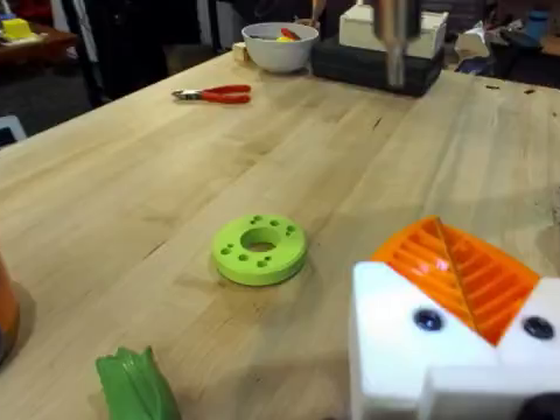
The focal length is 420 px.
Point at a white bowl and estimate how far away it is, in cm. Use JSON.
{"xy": [281, 57], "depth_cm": 81.7}
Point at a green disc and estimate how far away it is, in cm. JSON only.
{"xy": [260, 240], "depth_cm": 42.6}
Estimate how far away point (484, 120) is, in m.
0.717
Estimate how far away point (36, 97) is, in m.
2.951
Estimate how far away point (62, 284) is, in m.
0.380
